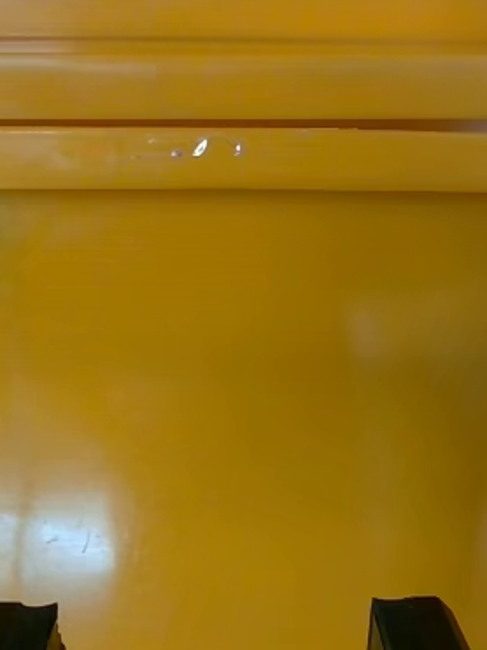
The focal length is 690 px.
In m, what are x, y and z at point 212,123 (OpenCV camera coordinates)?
(-0.008, -0.049, 0.166)

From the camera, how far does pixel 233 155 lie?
16.7 centimetres

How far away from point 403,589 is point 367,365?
11.3 centimetres

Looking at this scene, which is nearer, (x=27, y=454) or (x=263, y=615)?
(x=27, y=454)

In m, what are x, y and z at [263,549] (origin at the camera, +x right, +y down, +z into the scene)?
(0.008, 0.094, 0.293)

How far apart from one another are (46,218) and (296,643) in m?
0.217

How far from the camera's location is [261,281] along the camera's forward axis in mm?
249

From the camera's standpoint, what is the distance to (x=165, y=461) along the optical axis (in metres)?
0.273

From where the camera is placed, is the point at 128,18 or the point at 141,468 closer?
the point at 128,18

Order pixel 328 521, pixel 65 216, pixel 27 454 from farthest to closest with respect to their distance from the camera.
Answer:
pixel 328 521
pixel 27 454
pixel 65 216

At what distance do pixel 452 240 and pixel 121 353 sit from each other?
0.418 ft

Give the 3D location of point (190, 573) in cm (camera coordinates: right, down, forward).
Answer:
(-2.3, 10.5, 29.4)

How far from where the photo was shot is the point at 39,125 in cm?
16.2

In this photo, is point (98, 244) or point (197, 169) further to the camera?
point (98, 244)

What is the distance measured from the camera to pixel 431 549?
0.302m

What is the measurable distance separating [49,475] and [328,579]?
0.128 metres

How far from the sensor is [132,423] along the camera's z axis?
26.5 centimetres

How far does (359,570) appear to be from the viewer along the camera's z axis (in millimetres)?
302

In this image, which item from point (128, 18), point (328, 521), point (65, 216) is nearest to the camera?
point (128, 18)

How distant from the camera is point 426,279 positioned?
10.03 inches

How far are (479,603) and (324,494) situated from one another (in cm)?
9.6

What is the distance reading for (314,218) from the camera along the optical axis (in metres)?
0.242

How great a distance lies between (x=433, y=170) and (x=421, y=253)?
8.1cm
